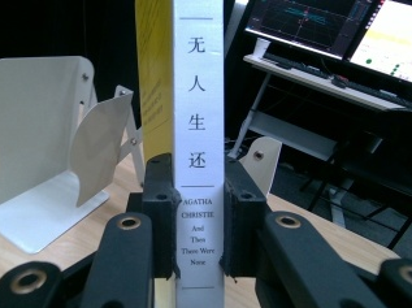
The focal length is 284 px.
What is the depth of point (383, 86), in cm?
160.2
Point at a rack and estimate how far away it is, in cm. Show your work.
Pixel: (38, 150)
Edges: (45, 57), (67, 229)
Apparent span = √((67 - 45)² + (229 - 57)²) = 173 px
Actual span ≈ 19.8 cm
Distance = focal length · actual span / apparent span = 284 · 19.8 / 173 = 32.5 cm
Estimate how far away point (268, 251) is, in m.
0.067
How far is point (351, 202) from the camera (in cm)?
189.9
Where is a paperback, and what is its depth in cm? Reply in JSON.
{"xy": [198, 129], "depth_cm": 8.0}
